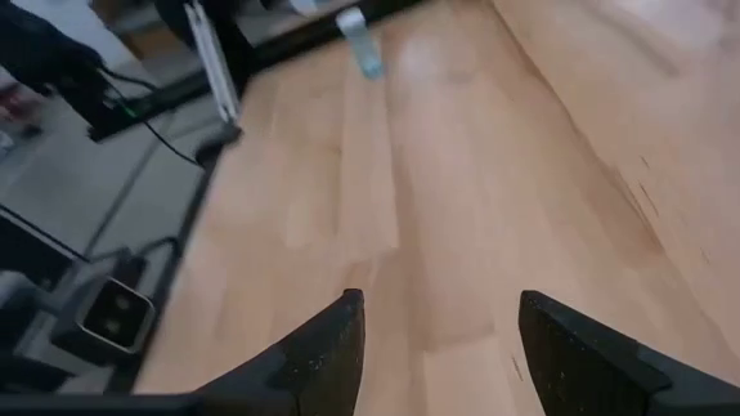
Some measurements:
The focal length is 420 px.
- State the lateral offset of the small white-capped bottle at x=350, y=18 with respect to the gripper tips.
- 71 millimeters left.
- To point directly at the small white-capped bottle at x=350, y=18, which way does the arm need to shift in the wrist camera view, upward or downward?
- Up.
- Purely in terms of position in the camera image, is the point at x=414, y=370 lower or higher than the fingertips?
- Lower.
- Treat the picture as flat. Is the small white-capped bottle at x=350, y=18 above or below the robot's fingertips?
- Above.
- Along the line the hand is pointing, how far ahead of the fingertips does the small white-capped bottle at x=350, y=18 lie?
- 375 millimeters.
